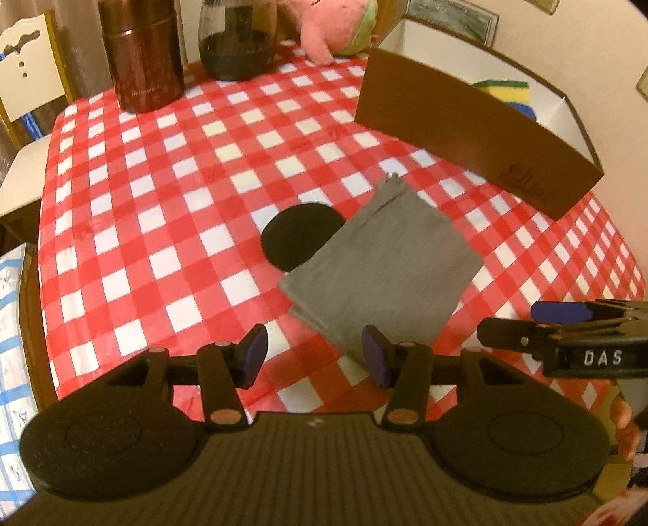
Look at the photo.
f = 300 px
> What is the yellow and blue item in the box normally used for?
Scrubbing and cleaning dishes or surfaces
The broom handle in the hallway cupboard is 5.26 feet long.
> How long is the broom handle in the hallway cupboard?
The broom handle in the hallway cupboard is 5.26 feet long.
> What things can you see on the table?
There is a grey cloth, a black disc, a brown box with a sponge in it, a brown cylindrical container, a glass vessel with a dark base and a pink plush toy.
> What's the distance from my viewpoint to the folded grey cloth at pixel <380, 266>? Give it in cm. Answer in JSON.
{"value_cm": 26.9}
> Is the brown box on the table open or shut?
The brown box is open at the top.
